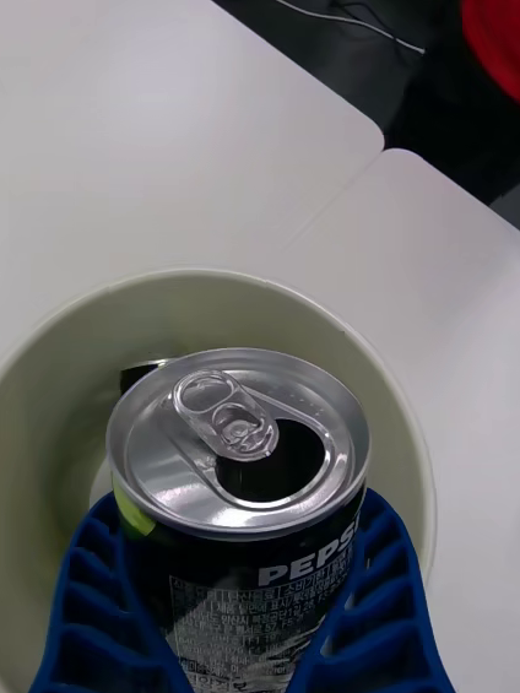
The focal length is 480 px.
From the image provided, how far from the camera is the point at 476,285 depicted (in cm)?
56.1

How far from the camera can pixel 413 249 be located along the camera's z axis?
0.564m

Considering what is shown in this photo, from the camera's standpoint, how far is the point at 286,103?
617mm

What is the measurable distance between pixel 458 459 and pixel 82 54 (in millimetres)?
638

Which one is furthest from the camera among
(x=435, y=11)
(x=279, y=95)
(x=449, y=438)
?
(x=435, y=11)

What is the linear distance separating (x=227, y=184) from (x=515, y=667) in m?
0.539

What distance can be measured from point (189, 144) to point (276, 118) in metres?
0.123

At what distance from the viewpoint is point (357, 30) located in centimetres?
213.7

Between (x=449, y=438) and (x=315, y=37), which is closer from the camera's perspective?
(x=449, y=438)

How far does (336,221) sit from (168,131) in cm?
22.6

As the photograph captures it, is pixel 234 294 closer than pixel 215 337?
Yes

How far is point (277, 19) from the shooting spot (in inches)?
82.02

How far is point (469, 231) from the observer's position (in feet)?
1.940

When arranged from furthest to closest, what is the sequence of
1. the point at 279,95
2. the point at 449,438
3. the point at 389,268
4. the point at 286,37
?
the point at 286,37, the point at 279,95, the point at 389,268, the point at 449,438

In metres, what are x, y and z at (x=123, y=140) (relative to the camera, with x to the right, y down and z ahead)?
(-0.158, -0.239, 0.544)

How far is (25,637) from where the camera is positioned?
0.649 ft

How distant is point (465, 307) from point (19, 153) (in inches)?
20.56

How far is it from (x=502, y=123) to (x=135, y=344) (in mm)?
715

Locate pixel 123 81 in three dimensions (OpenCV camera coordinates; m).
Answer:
(-0.169, -0.327, 0.578)

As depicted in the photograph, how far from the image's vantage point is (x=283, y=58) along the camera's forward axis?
2.125 feet

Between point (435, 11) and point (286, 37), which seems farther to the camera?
point (435, 11)

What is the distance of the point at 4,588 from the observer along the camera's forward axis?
0.652 ft

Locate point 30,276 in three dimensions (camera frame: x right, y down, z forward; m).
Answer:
(-0.225, -0.069, 0.461)
